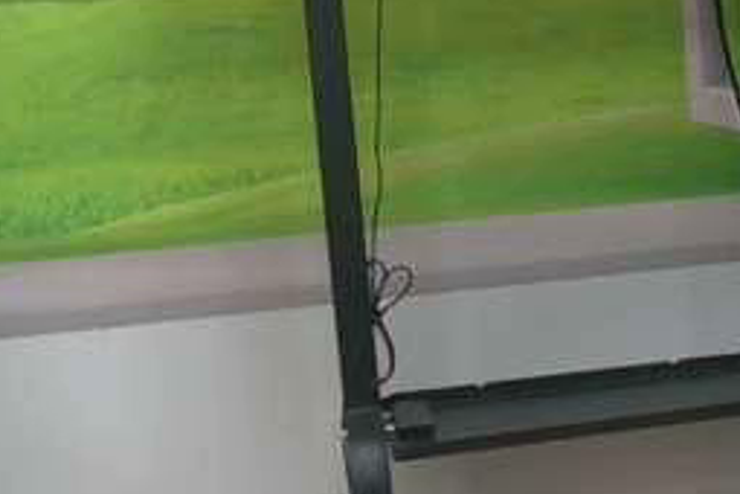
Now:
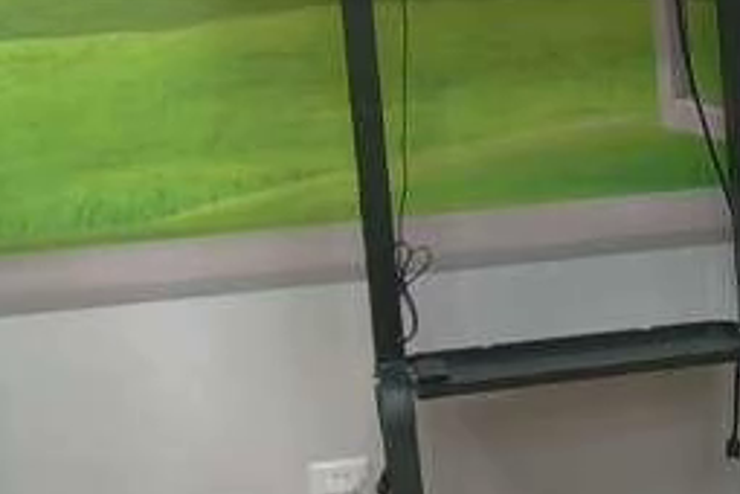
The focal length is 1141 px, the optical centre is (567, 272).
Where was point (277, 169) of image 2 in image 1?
[224, 170]
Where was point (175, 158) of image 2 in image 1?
[100, 156]
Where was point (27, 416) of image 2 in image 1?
out of view
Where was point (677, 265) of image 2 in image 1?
[710, 286]
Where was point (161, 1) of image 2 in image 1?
out of view
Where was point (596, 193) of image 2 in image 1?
[611, 198]
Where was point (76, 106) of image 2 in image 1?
out of view
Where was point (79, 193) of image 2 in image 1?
out of view
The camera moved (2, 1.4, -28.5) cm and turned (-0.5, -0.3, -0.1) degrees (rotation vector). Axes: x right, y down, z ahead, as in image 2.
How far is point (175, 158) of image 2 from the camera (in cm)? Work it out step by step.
Match in image 1: (100, 156)
Lens distortion: small
With the camera's turn undone = (100, 156) rotated by (0.5, 0.3, 0.1) degrees = (107, 145)
Disparity in x = 107 - 175 = -68 px
Pixels from centre = 107 - 567 = -460 px
Depth = (focal length · move right - pixels from centre · move ahead) / disparity = (1141 · 2 - (-460) · (-28.5)) / (-68) = (2282 - 13110) / (-68) = -10828 / (-68) = 159.2 cm
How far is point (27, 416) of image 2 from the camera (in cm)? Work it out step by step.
Match in image 1: out of view, so can't triangulate
Depth by eye ≈ 158.2 cm
